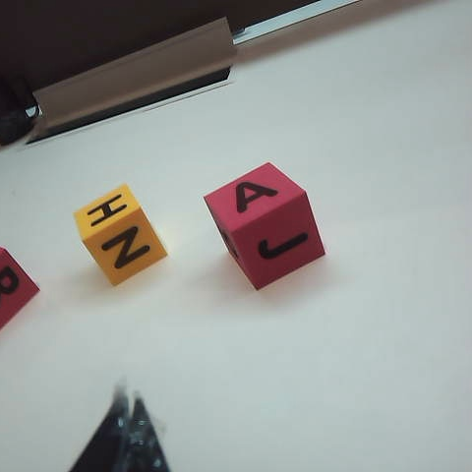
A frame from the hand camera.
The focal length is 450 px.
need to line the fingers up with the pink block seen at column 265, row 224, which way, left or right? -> It's right for the pink block seen at column 265, row 224.
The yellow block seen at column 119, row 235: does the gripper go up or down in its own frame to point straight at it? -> You'd move down.
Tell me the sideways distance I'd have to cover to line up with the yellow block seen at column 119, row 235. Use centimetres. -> Looks like 3.5 centimetres to the left.
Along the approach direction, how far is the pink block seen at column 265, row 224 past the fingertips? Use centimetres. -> Still 16.5 centimetres.
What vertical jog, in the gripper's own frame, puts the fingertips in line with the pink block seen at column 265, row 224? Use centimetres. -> It's 5.0 centimetres down.
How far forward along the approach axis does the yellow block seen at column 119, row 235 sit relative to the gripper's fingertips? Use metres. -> Approx. 0.220 metres.
